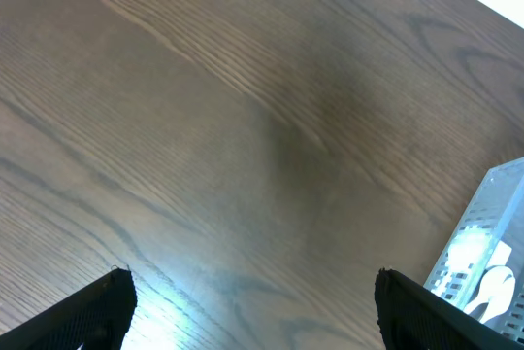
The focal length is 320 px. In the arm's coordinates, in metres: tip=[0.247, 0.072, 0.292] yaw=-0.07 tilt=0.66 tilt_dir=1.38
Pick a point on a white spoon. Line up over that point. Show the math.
White spoon: pixel (500, 300)
Going straight down, the gripper lands at: (227, 251)
Error right in the picture ≈ 0.339 m
Error up in the picture ≈ -0.057 m
Picture right, in the arm's axes = (cos(yaw), sin(yaw)) = (cos(-0.07), sin(-0.07)) = (0.998, -0.070)
Picture up, in the arm's axes = (-sin(yaw), cos(yaw)) = (0.070, 0.998)
Move = error right * picture right + error up * picture up = 0.339 * (0.998, -0.070) + (-0.057) * (0.070, 0.998) = (0.334, -0.081) m
New position = tip + move = (0.247, 0.072) + (0.334, -0.081) = (0.581, -0.009) m
Length of the move = sqrt(0.334^2 + (-0.081)^2) = 0.344 m
Lined up before the move (within 0.02 m)? 0.344 >= 0.02, so no
